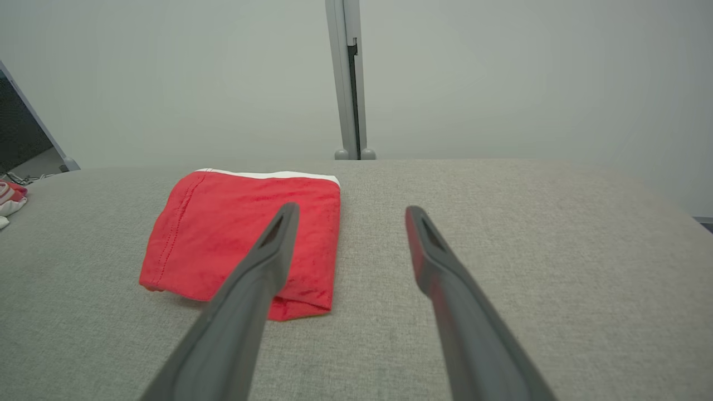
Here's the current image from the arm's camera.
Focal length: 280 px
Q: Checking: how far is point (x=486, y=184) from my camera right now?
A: 33.7 centimetres
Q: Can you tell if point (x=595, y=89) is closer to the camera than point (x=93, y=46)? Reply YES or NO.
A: YES
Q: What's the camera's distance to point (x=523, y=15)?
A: 49.3 centimetres
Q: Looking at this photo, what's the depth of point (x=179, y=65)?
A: 64.4 centimetres
